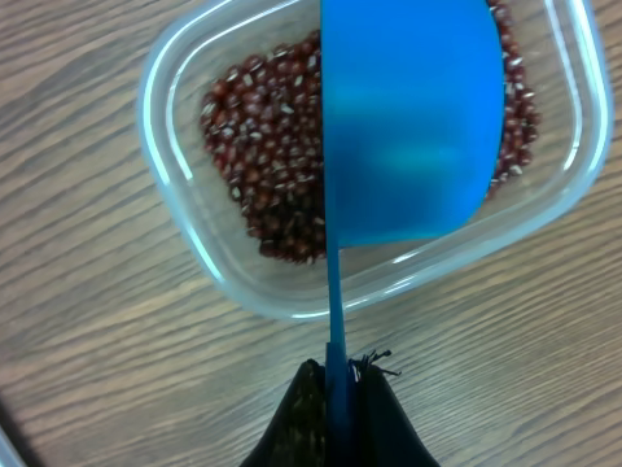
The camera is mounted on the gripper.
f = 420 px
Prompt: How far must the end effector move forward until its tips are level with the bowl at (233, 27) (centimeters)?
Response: 7.8 cm

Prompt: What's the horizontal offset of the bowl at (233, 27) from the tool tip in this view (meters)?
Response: 0.039 m to the left

